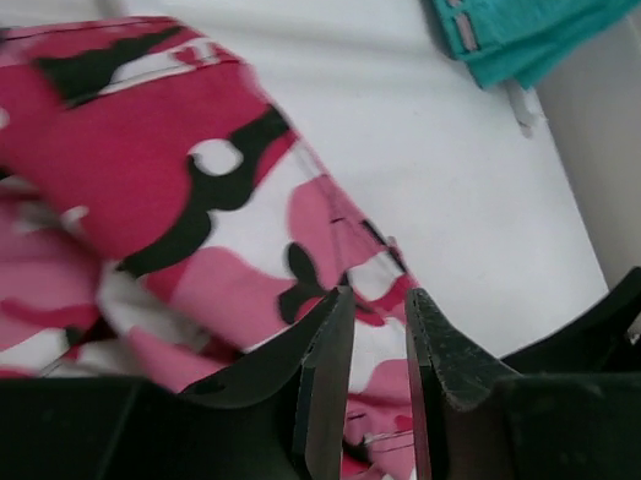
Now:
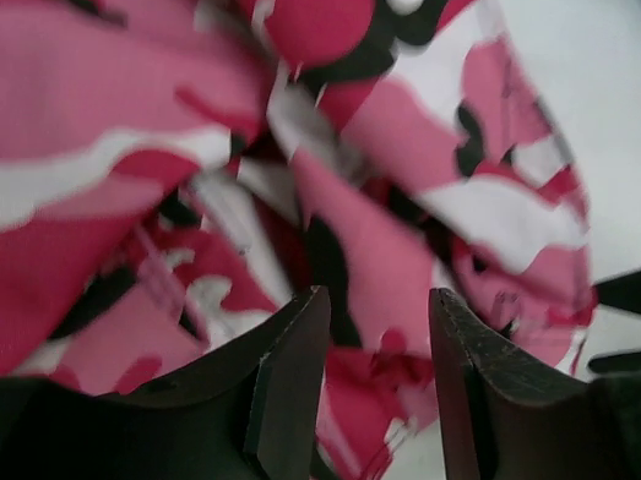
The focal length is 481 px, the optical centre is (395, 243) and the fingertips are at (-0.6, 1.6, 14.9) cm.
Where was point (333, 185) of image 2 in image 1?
[173, 353]
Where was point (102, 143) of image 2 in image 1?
out of view
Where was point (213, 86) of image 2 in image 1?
[40, 289]
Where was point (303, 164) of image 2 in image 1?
[139, 340]
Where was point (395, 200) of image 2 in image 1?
[233, 351]
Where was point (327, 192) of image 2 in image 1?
[167, 362]
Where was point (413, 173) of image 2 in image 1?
[238, 330]
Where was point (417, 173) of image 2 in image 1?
[241, 329]
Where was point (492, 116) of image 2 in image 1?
[322, 249]
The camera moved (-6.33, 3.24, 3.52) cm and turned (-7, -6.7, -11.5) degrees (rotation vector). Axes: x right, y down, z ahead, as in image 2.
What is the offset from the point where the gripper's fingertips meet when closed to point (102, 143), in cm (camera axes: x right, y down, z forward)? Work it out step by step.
Match in image 1: out of view, so can't triangulate
Depth by eye: about 19.0 cm
Right of the camera = (x - centre x) * depth / focal length = (102 - 395) * 19.0 / 481 = -11.6 cm
Down from the camera = (y - centre y) * depth / focal length = (143 - 243) * 19.0 / 481 = -4.0 cm
Offset = (right, down, depth) - fingertips = (-11.6, -4.0, 19.0) - (-0.6, 1.6, 14.9) = (-11.0, -5.6, 4.1) cm
Between the fingers? no
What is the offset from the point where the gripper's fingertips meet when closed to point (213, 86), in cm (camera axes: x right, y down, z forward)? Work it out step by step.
Match in image 1: (40, 289)
Lens distortion: small
Corrected for the turn = (40, 289) rotated by (7, 6.7, 11.5) degrees = (123, 168)
Shift in x = 123 - 213 = -90 px
Pixels from centre = 123 - 395 = -272 px
Depth = (focal length * move right - pixels from centre * move ahead) / shift = (481 * (-6.33) - (-272) * 3.52) / (-90) = (-3044.73 - (-957.44)) / (-90) = -2087.29 / (-90) = 23.2 cm
Right of the camera = (x - centre x) * depth / focal length = (213 - 395) * 23.2 / 481 = -8.8 cm
Down from the camera = (y - centre y) * depth / focal length = (86 - 243) * 23.2 / 481 = -7.6 cm
Offset = (right, down, depth) - fingertips = (-8.8, -7.6, 23.2) - (-0.6, 1.6, 14.9) = (-8.2, -9.2, 8.3) cm
Between the fingers? no
